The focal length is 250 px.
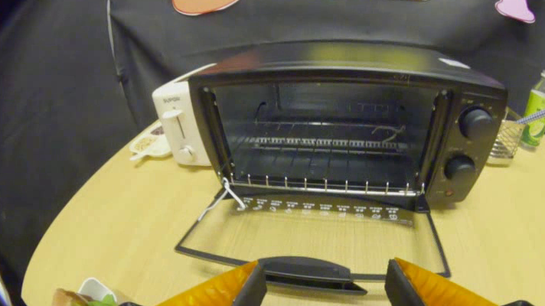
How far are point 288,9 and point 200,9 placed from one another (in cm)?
28.7

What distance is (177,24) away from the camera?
0.66 m

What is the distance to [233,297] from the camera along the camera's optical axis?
0.330 feet

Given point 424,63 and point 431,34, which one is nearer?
point 424,63

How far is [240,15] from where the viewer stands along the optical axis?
2.018 feet

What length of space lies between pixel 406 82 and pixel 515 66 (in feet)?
2.26

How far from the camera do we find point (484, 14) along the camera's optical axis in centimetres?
38.8

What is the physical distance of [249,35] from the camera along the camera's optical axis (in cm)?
64.3

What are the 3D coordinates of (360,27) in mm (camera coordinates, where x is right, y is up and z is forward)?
(214, 397, 556)

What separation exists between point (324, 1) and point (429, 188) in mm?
608

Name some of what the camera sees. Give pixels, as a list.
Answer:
- small dish (151, 145)
- white appliance (179, 121)
- wire basket (507, 138)

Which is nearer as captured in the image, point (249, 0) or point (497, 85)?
point (497, 85)

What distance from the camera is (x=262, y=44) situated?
0.65 meters

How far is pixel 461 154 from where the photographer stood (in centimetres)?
21.6

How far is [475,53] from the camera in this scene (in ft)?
1.54

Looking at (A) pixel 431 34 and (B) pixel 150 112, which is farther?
(B) pixel 150 112

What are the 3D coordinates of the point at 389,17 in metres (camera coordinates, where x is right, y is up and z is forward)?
(0.283, 0.435, 0.514)

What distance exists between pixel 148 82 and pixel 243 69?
27.97 inches
